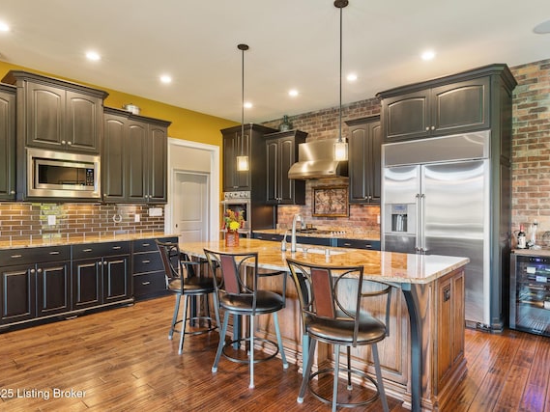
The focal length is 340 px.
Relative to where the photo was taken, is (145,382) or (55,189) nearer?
(145,382)

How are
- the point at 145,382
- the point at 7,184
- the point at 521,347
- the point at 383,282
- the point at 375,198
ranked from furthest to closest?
1. the point at 375,198
2. the point at 7,184
3. the point at 521,347
4. the point at 145,382
5. the point at 383,282

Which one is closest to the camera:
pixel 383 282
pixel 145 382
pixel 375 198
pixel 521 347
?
pixel 383 282

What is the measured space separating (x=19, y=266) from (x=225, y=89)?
3.33m

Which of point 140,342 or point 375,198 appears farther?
point 375,198

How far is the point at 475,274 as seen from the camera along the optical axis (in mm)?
3586

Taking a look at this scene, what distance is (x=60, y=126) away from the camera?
13.6 feet

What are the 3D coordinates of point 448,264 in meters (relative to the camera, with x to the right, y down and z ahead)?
(1.22, 0.41, 2.33)

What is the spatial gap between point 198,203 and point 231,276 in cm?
404

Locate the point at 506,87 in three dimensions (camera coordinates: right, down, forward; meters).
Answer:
(2.56, -1.32, 3.68)

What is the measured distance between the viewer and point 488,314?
3.52 metres

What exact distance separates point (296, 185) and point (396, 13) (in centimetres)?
334

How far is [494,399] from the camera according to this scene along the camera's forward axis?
7.39ft

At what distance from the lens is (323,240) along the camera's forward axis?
196 inches

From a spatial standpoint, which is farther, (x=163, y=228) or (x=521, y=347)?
(x=163, y=228)

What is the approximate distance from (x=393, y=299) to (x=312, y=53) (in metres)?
2.80

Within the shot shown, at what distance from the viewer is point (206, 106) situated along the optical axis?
5.85m

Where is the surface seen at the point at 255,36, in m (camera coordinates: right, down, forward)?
(-0.19, -1.72, 3.43)

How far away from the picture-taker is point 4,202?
3972 mm

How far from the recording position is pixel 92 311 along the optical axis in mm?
4229

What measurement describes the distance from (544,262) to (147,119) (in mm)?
5320

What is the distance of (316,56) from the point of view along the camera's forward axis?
385 cm

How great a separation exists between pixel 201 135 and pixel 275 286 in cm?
401
